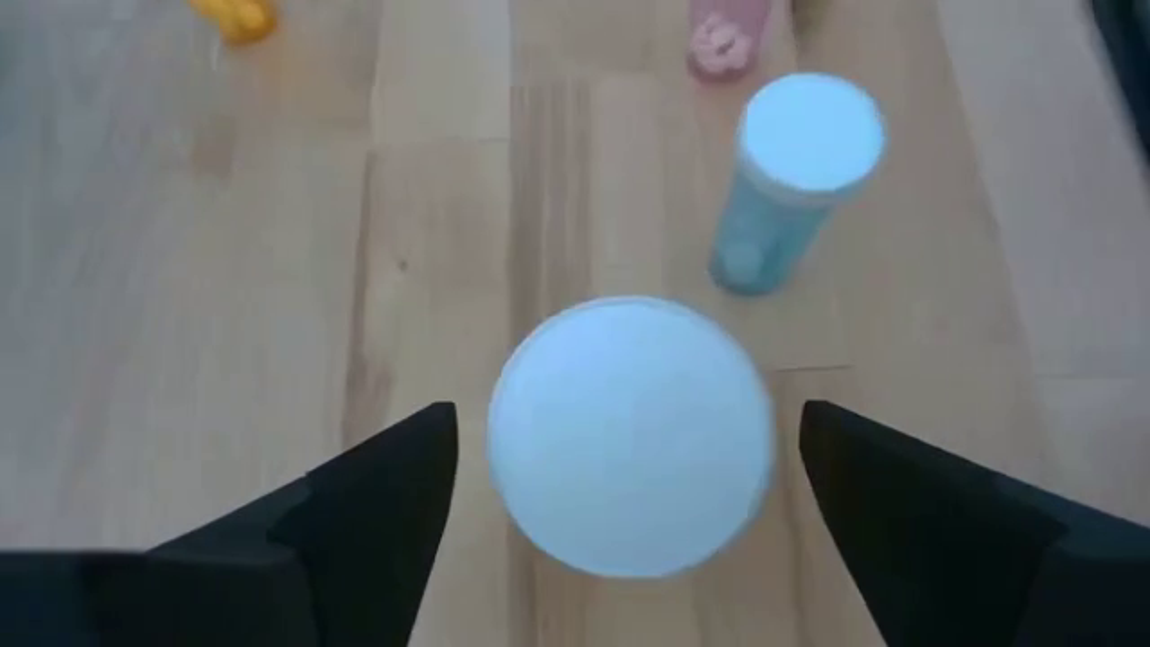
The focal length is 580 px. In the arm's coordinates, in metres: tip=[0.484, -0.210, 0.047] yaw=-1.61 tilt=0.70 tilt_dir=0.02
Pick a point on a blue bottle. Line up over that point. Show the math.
Blue bottle: at (791, 180)
Where the gripper would land: (633, 430)
Error right in the picture ≈ 0.030 m
Error up in the picture ≈ 0.042 m
Picture right, in the arm's axes = (cos(yaw), sin(yaw)) = (cos(-1.61), sin(-1.61)) = (-0.039, -0.999)
Picture up, in the arm's axes = (-sin(yaw), cos(yaw)) = (0.999, -0.039)
Move = error right · picture right + error up · picture up = 0.030 · (-0.039, -0.999) + 0.042 · (0.999, -0.039) = (0.041, -0.032) m
Goal = tip + move = (0.484, -0.210) + (0.041, -0.032) = (0.525, -0.242) m
Distance to move = √(0.041² + (-0.032)²) = 0.052 m
Lined up to begin with (within 0.02 m)? 0.052 ≥ 0.02, so no
